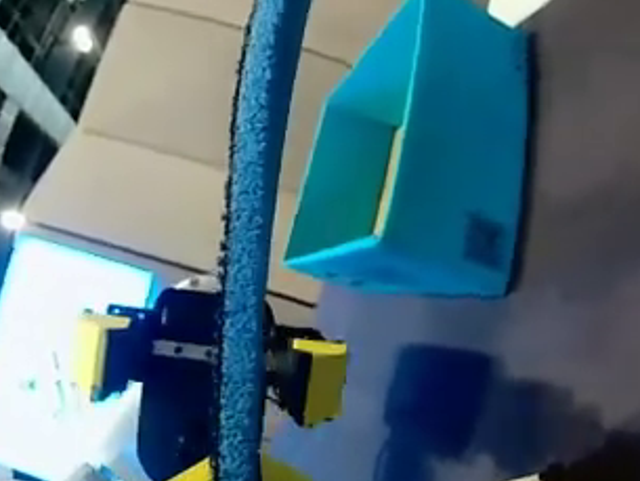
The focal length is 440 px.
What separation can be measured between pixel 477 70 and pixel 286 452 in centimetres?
73.5

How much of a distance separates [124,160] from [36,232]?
60.5cm

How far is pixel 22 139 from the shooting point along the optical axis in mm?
5091

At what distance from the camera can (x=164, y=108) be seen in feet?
7.159

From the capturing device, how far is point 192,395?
0.207 m

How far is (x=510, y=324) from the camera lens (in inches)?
14.42

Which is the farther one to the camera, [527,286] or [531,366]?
[527,286]

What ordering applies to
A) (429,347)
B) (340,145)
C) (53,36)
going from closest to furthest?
(429,347)
(340,145)
(53,36)

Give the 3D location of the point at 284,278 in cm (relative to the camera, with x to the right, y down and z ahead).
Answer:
(-16.3, 17.3, 202.4)

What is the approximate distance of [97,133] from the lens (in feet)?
6.885

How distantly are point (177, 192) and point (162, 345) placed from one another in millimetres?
1990

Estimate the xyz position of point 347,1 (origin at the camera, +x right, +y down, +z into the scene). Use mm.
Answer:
(206, -1367, 2272)

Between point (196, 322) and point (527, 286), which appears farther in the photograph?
point (527, 286)

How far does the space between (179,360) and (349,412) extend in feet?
1.509

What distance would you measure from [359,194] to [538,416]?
50.8cm

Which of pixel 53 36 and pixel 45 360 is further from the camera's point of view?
pixel 53 36

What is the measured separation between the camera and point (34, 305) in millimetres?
1560

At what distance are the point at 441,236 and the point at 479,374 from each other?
13.5cm

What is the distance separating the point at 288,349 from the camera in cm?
19.5

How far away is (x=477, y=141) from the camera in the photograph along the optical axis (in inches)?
15.32

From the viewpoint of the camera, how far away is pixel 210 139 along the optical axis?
2.249 m

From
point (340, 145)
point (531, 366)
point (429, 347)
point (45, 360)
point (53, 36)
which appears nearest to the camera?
point (531, 366)

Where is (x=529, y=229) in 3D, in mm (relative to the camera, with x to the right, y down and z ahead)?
(197, -14, 381)
